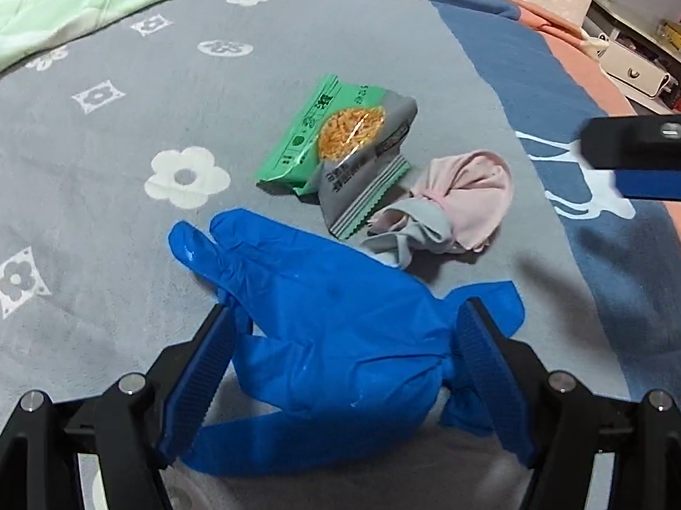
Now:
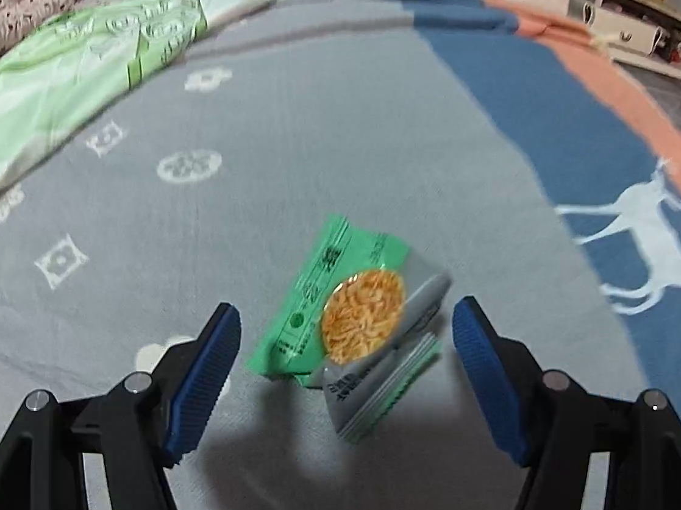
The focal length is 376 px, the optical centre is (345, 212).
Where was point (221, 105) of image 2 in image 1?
[257, 16]
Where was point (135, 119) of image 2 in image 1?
[179, 15]
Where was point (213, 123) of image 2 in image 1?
[248, 26]
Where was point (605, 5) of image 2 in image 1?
[620, 40]
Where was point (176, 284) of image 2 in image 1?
[200, 117]
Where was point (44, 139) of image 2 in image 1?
[95, 15]
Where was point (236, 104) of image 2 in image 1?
[270, 18]
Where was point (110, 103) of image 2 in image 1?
[157, 2]
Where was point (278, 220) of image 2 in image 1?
[292, 90]
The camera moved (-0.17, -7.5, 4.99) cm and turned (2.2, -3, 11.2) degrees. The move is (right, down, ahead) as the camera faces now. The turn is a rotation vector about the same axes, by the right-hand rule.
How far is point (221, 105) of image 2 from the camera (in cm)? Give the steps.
Match in image 1: (257, 16)
Lens distortion: too large to triangulate
Depth ~ 30.1 cm
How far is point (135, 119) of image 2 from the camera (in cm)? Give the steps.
Match in image 1: (179, 15)
Lens distortion: too large to triangulate
Depth ~ 29.6 cm
